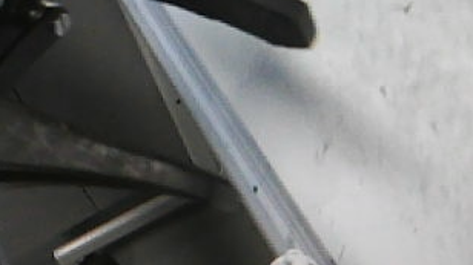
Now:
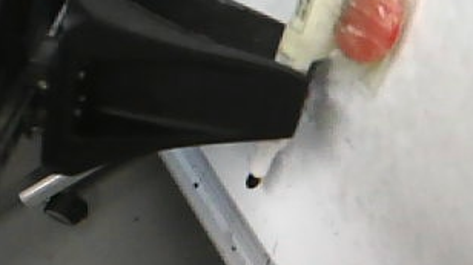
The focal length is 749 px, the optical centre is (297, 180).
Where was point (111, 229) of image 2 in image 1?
out of view
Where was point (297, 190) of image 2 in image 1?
[371, 186]
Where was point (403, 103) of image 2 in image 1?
out of view
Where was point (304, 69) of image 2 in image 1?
moved
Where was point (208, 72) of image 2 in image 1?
moved
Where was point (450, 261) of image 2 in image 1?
out of view
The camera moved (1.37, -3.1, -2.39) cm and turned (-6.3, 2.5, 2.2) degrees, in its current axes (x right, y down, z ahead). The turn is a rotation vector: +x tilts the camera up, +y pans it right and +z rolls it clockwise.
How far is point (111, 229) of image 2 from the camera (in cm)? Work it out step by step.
Match in image 1: out of view, so can't triangulate
Depth by eye ≈ 145.3 cm
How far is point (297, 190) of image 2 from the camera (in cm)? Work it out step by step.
Match in image 1: (371, 186)
Lens distortion: small
Corrected for the turn = (371, 186) rotated by (6.3, -2.5, -2.2) degrees = (337, 101)
Shift in y = 101 - 190 = -89 px
Pixels from centre = 101 - 180 = -79 px
Depth = (focal length × move down - pixels from centre × move ahead) / shift = (749 × (-3.1) - (-79) × (-2.39)) / (-89) = (-2321.9 - 188.81) / (-89) = -2510.71 / (-89) = 28.2 cm
